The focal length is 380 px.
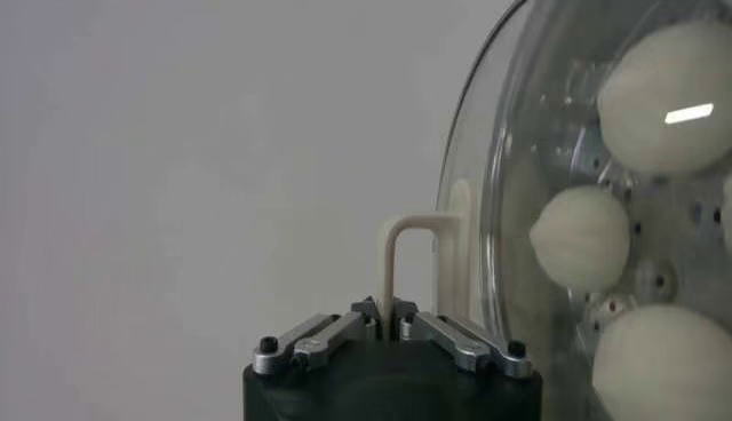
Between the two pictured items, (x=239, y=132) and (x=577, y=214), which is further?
(x=239, y=132)

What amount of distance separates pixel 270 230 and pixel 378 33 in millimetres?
293

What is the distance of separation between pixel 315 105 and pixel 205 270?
0.888 feet

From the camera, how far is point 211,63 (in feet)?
1.628

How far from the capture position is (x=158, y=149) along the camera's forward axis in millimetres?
507

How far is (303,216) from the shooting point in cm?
51.6

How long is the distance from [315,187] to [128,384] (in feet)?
1.281

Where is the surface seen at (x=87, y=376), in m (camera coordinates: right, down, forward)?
(-0.404, 0.237, 0.537)

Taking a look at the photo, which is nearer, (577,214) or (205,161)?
(577,214)

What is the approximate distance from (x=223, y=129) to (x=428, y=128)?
274mm

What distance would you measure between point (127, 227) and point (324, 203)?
0.277 metres

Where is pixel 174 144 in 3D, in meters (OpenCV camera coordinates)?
(-0.261, -0.091, 0.505)

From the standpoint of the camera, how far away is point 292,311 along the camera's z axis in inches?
20.37

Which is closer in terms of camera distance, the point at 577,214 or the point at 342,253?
the point at 577,214

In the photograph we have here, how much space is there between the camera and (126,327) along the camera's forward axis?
0.529m

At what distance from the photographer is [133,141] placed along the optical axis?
20.05 inches

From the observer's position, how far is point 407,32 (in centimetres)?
47.6

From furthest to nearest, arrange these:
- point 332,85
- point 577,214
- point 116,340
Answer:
point 116,340
point 332,85
point 577,214

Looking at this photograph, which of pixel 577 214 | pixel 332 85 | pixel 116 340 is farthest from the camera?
pixel 116 340

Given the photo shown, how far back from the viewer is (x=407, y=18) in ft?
1.559

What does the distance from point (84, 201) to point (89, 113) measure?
0.123m

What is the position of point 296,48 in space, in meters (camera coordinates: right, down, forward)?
(-0.092, -0.210, 0.484)

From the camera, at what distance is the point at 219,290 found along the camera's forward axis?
1.703 ft
